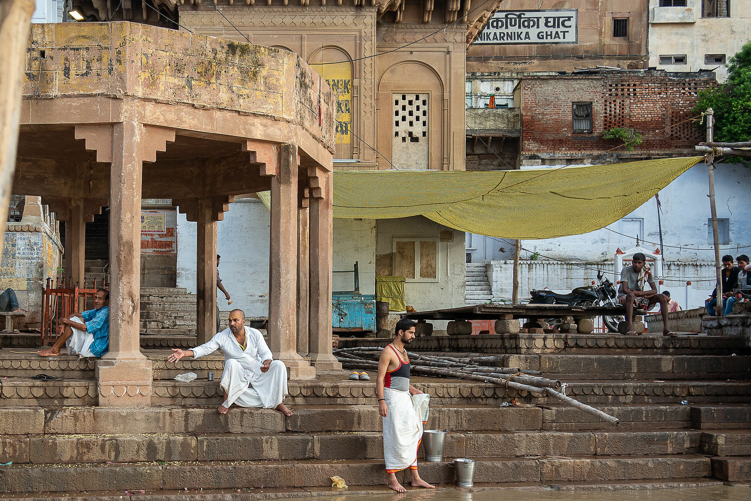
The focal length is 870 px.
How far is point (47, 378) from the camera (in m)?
8.945
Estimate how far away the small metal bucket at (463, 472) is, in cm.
787.9
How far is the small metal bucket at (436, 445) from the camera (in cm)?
812.5
